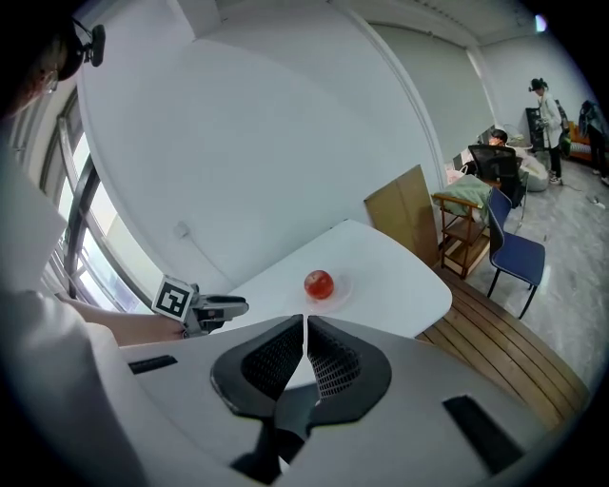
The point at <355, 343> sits 0.06 m from the camera.
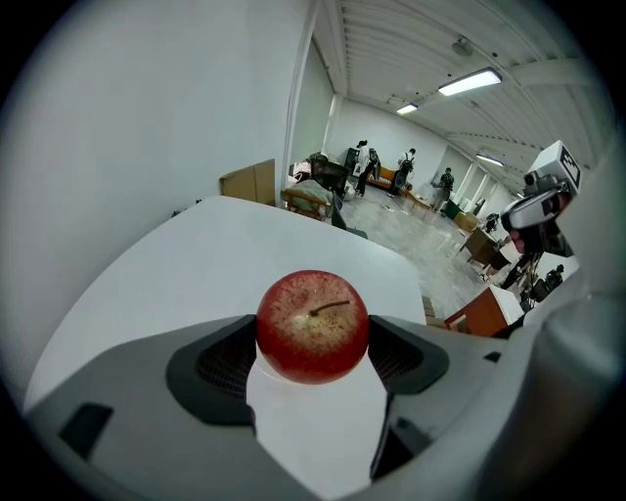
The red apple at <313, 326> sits 0.06 m from the camera.
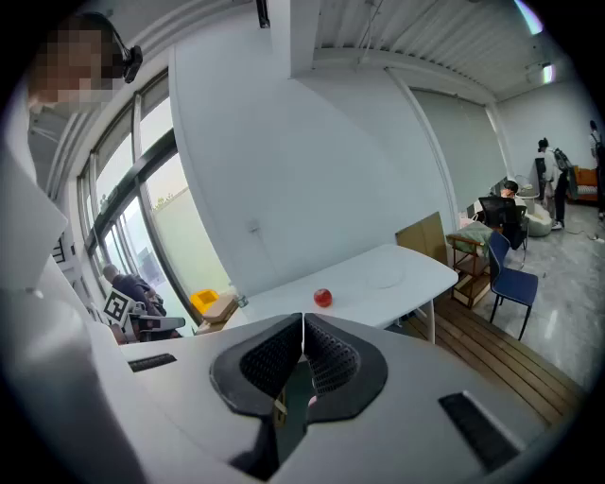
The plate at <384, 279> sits 0.56 m from the camera.
